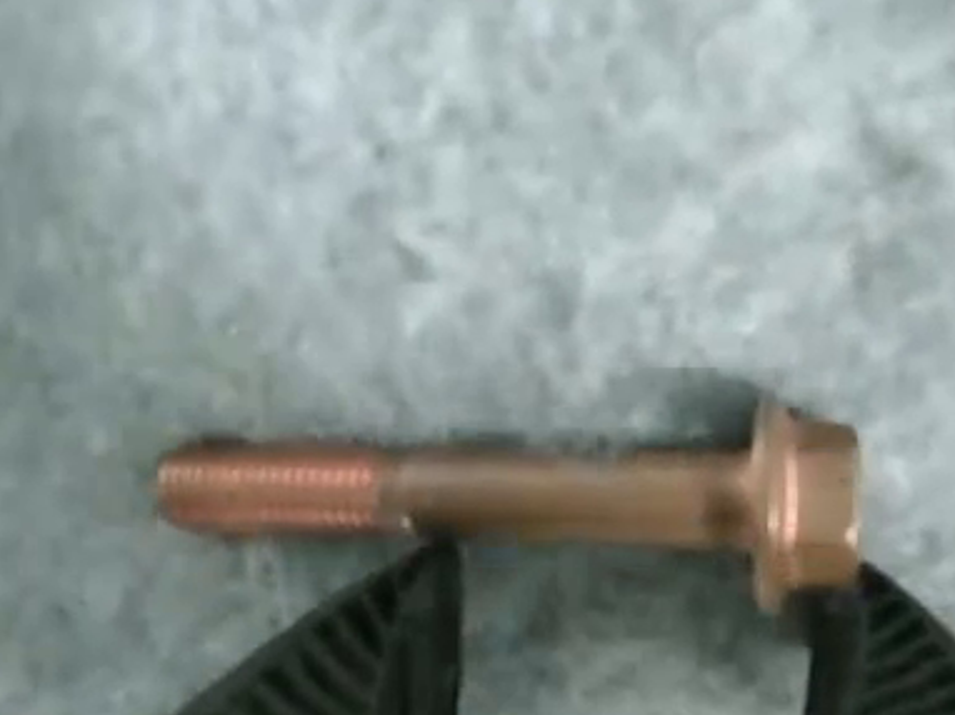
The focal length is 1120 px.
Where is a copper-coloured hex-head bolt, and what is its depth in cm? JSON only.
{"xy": [776, 498], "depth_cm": 10.3}
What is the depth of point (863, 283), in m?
0.106
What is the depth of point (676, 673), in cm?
12.4
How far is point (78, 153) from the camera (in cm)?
11.6
